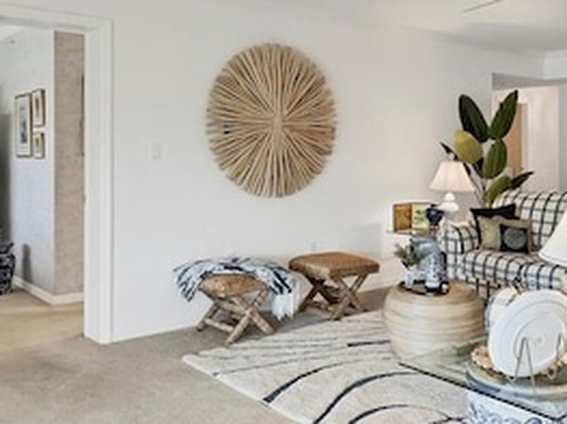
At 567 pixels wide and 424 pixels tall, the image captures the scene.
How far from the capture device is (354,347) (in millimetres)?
4057

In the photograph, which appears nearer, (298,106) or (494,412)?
(494,412)

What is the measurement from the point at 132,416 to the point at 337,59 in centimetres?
319

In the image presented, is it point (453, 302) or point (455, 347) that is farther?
point (453, 302)

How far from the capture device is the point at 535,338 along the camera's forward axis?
6.51ft

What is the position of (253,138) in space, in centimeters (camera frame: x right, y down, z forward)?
(-20, -54, 483)

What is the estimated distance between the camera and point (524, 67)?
6.81m

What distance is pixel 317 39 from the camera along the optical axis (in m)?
5.17

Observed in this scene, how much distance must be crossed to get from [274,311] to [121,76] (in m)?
1.81

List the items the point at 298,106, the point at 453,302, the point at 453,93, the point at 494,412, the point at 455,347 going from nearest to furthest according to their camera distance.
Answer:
the point at 494,412 < the point at 455,347 < the point at 453,302 < the point at 298,106 < the point at 453,93

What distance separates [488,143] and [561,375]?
458 centimetres

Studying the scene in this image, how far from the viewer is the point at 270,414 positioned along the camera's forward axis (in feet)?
10.5

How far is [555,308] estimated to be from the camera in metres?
2.01

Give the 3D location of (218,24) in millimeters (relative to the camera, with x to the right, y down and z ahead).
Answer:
(-442, -1333, 4652)

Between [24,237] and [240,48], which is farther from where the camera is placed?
[24,237]

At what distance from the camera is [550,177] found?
9274mm

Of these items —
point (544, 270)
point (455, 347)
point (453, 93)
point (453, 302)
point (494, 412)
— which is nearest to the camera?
point (494, 412)

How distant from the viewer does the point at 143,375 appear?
380cm

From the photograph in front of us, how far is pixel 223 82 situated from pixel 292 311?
1647mm

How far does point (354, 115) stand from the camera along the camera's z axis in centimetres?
549

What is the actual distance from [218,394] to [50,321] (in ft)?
6.74

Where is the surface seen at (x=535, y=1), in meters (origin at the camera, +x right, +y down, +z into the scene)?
(1.82, -1.52, 4.43)

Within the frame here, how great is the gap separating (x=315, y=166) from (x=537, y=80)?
339 cm
